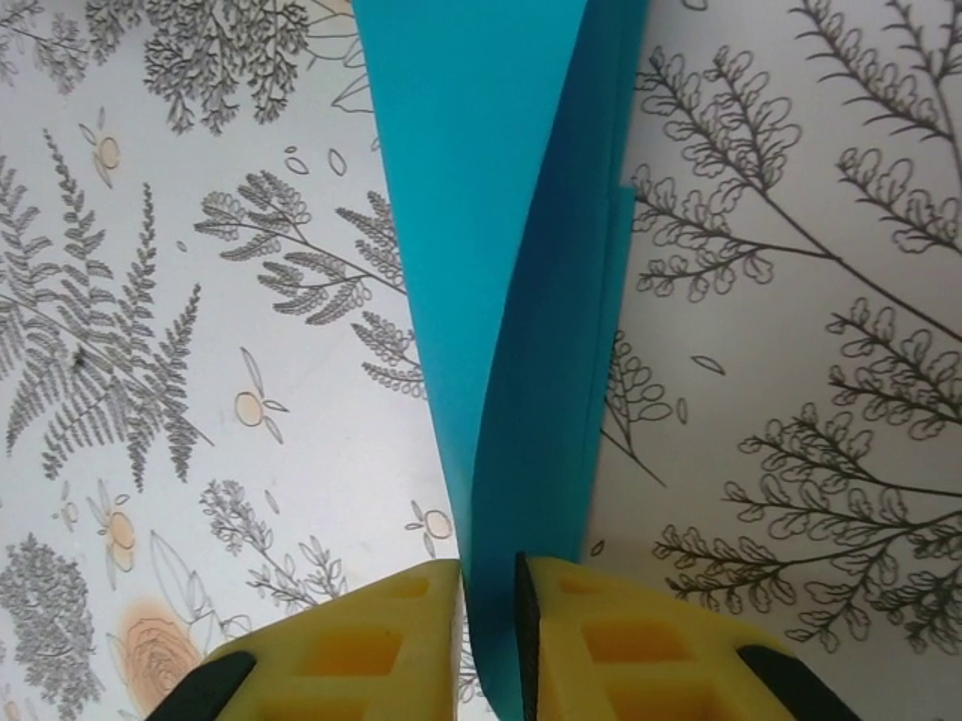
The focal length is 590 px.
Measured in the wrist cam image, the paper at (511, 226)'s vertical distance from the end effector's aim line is 0.05 metres up.
